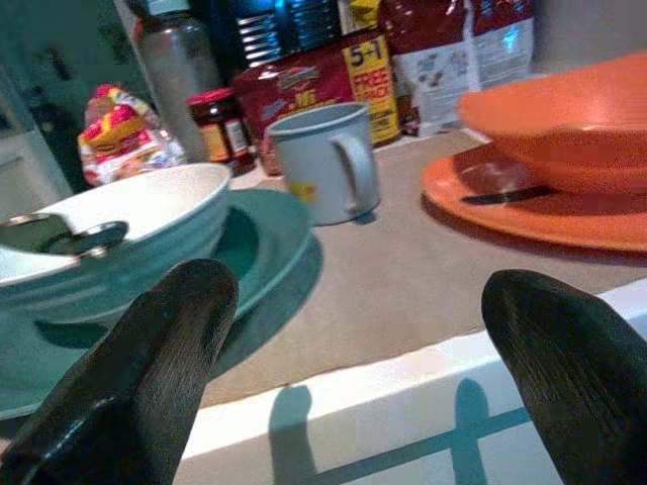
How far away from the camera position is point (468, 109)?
315 millimetres

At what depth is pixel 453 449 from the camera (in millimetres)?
189

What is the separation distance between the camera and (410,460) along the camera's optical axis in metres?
0.19

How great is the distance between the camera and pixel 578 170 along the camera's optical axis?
219mm

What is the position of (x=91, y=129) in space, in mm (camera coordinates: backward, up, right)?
(-447, 124, -256)

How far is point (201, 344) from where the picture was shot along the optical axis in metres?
0.08

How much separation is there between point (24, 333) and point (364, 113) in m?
0.26

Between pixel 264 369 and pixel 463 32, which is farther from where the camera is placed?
pixel 463 32

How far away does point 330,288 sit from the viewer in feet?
0.81

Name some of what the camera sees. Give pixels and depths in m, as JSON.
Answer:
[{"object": "dark utensil", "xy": [506, 195], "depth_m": 0.282}]

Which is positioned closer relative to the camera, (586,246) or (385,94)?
(586,246)

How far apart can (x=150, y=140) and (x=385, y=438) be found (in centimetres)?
42.7

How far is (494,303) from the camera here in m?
0.10

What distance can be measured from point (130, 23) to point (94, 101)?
0.14 metres

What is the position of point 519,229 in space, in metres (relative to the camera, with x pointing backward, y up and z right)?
(-0.225, 0.007, 0.105)

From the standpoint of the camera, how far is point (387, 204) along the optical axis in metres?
0.34

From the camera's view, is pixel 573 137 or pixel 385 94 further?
pixel 385 94

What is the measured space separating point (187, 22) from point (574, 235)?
1.727 feet
